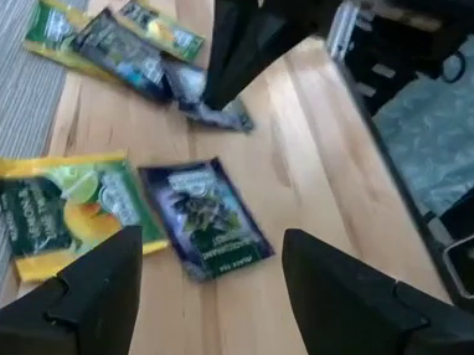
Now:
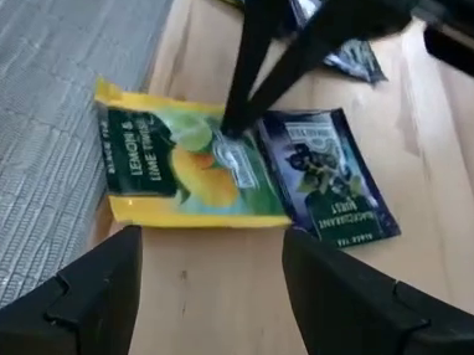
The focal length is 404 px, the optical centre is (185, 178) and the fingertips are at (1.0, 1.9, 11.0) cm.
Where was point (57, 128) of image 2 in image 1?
out of view
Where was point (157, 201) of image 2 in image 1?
[55, 255]
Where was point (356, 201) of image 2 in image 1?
[235, 232]
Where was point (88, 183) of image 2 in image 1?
out of view
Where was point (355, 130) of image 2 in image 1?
[232, 173]
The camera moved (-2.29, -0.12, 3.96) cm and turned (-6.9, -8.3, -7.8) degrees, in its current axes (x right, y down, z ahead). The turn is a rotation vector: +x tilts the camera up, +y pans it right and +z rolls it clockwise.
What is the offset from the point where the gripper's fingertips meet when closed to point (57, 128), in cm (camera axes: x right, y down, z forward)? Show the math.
Match in image 1: out of view, so can't triangulate
Depth ≈ 15.0 cm
Right of the camera = (x - centre x) × depth / focal length = (57 - 185) × 15.0 / 404 = -4.8 cm
Down from the camera = (y - centre y) × depth / focal length = (128 - 178) × 15.0 / 404 = -1.9 cm
From the fingertips = (right, down, depth) - fingertips = (-4.8, -1.9, 15.0) - (1.0, 1.9, 11.0) = (-5.8, -3.8, 4.0) cm
Is that point where the fingertips would close? no
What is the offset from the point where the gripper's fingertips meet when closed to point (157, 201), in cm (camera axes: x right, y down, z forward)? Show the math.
Match in image 1: (55, 255)
Lens distortion: small
With the camera's turn undone = (55, 255) rotated by (6.9, 8.3, 7.8) degrees = (113, 190)
Disparity in x = 113 - 157 = -44 px
Pixels from centre = 113 - 185 = -72 px
Depth = (focal length × move right - pixels from centre × move ahead) / disparity = (404 × (-2.29) - (-72) × 3.96) / (-44) = (-925.16 - (-285.12)) / (-44) = -640.04 / (-44) = 14.5 cm
Right of the camera = (x - centre x) × depth / focal length = (157 - 185) × 14.5 / 404 = -1.0 cm
Down from the camera = (y - centre y) × depth / focal length = (201 - 178) × 14.5 / 404 = 0.8 cm
From the fingertips = (right, down, depth) - fingertips = (-1.0, 0.8, 14.5) - (1.0, 1.9, 11.0) = (-2.0, -1.1, 3.5) cm
Is that point where the fingertips would close? no
